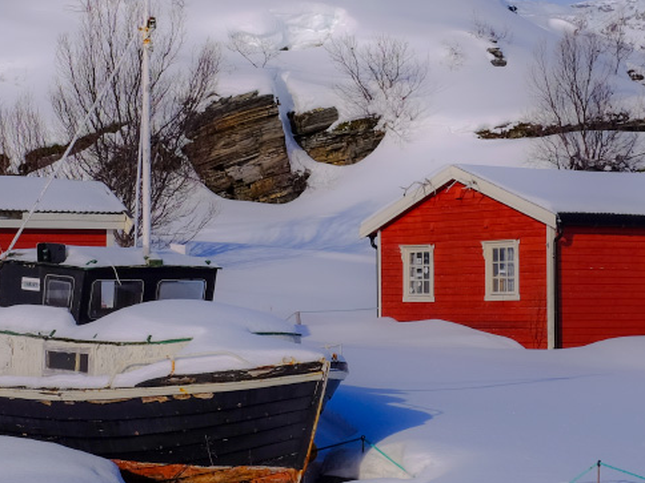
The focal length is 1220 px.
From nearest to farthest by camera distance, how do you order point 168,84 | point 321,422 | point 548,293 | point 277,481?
point 277,481 < point 321,422 < point 548,293 < point 168,84

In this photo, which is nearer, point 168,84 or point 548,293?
point 548,293

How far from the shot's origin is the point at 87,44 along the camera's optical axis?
44815 mm

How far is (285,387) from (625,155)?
3626 centimetres

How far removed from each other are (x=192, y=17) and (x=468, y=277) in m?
36.0

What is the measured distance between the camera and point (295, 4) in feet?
195

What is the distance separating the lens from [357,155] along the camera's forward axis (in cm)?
4896

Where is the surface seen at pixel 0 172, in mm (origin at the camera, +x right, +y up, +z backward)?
(-11508, 2477, -43219)

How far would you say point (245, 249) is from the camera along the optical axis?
125 feet

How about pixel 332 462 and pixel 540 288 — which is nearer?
pixel 332 462

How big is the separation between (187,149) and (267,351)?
3401 cm

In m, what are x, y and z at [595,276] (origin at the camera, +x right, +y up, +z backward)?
(5.02, -0.63, -22.60)

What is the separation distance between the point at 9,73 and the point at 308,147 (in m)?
12.6

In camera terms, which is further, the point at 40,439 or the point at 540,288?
the point at 540,288

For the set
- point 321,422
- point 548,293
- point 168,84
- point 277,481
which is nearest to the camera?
point 277,481

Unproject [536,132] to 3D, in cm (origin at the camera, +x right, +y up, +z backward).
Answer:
(856, 439, -4879)

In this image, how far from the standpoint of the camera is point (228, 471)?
12.6m

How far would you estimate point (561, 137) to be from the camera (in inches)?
1879

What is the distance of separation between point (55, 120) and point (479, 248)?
2467 centimetres

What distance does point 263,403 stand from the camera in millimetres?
12308

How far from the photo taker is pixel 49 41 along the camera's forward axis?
52.6 m

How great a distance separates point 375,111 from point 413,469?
3766cm

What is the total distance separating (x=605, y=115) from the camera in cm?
4935
